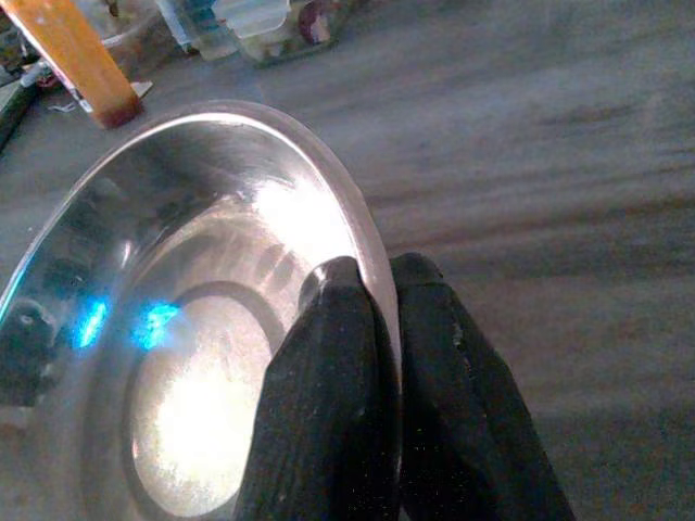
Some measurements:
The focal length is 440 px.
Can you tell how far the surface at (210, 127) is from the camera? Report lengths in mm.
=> about 124 mm
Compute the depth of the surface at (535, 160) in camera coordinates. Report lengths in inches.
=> about 7.6 in
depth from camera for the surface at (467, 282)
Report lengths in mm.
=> about 158 mm
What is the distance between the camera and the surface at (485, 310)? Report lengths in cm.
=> about 14.8 cm
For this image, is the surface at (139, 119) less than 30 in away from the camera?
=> yes
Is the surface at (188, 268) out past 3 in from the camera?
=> yes
